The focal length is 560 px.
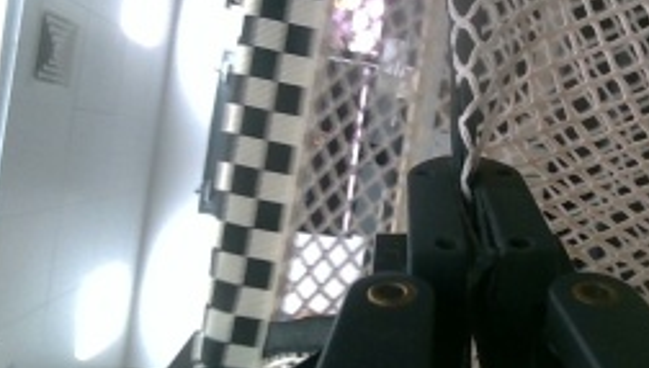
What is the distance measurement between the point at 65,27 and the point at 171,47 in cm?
90.3

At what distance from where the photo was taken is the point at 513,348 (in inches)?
2.91

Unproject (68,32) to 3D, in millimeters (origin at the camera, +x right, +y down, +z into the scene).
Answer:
(-1310, -792, 3083)

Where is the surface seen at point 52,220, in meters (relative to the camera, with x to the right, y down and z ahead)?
(-1.428, 0.189, 3.216)

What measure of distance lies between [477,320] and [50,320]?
3645 mm

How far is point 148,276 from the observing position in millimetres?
4047

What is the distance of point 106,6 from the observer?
3.312 metres

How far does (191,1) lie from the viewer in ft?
12.778

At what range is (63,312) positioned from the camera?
3408 mm

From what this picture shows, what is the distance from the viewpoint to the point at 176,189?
13.167ft

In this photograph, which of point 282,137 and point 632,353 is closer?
point 632,353

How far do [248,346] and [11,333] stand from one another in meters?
3.377

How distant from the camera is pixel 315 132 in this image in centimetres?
15.8

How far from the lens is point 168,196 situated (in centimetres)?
401.5

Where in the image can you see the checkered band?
(271, 101)

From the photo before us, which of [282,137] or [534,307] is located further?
[282,137]

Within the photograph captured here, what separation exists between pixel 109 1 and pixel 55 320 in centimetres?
181.7
